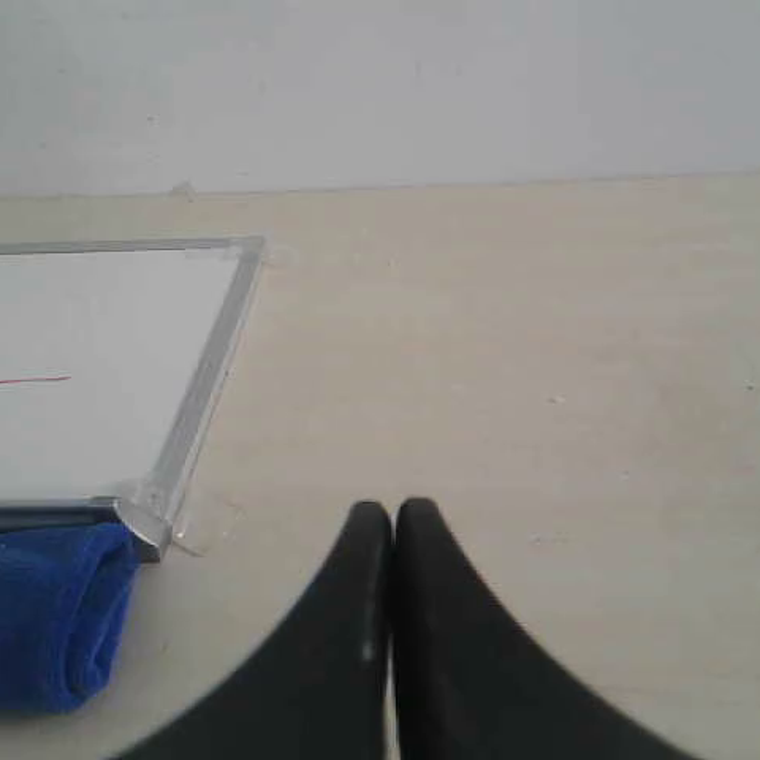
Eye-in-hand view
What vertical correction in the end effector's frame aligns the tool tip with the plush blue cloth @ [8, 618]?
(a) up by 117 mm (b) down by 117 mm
(b)
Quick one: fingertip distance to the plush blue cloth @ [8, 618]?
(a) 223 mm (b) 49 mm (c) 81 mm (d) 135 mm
(a)
